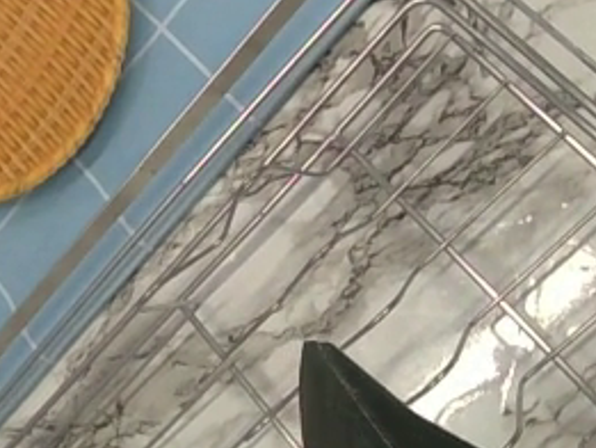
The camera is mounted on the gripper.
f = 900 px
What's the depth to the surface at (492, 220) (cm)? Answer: 39.4 cm
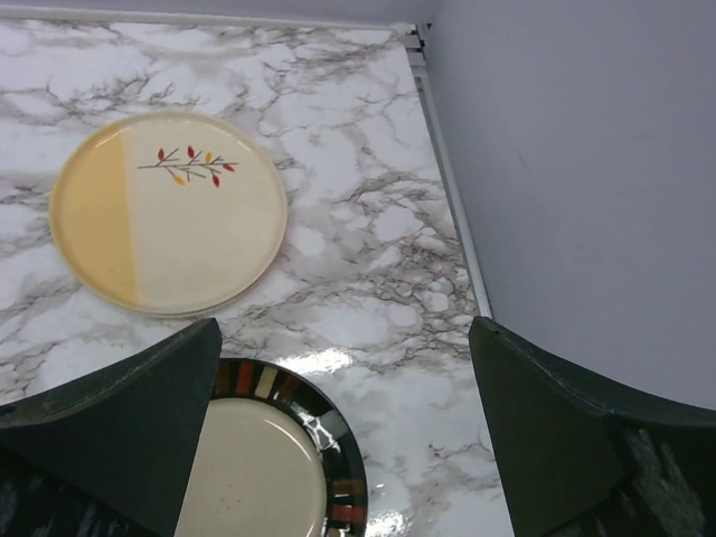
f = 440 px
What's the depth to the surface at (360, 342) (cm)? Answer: 43.9 cm
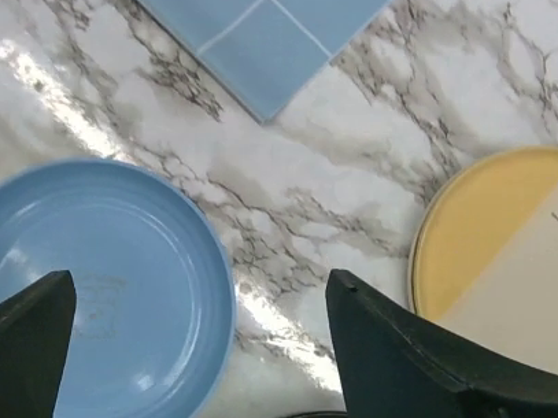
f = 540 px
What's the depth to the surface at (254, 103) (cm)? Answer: 40.9 cm
